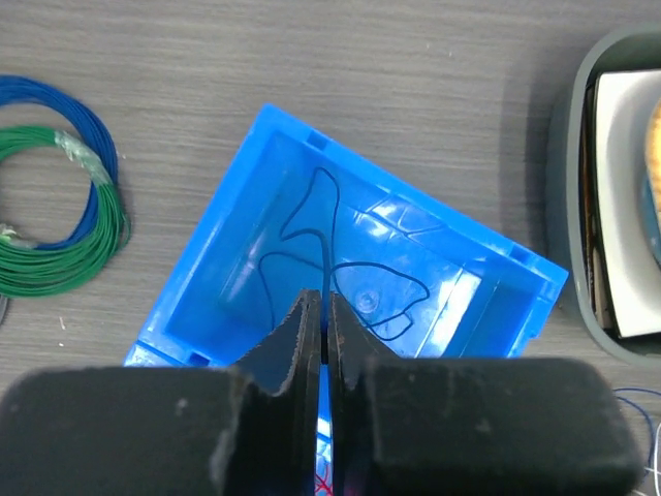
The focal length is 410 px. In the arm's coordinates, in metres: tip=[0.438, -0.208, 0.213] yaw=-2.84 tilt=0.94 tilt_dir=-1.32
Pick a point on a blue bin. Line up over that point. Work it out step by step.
Blue bin: pixel (304, 214)
Spot straight below the gripper: (309, 286)
Error right in the picture: about -0.005 m
Error up in the picture: about 0.059 m
Picture right, in the arm's axes = (cos(yaw), sin(yaw)) = (cos(-2.84), sin(-2.84)) = (-0.955, -0.297)
Picture up, in the arm's axes = (-sin(yaw), cos(yaw)) = (0.297, -0.955)
Move = error right * picture right + error up * picture up = -0.005 * (-0.955, -0.297) + 0.059 * (0.297, -0.955) = (0.022, -0.055) m
New position = tip + move = (0.438, -0.208) + (0.022, -0.055) = (0.460, -0.263) m
Distance to move = sqrt(0.022^2 + (-0.055)^2) = 0.059 m
Lined up before the move (within 0.02 m)? 0.059 >= 0.02, so no
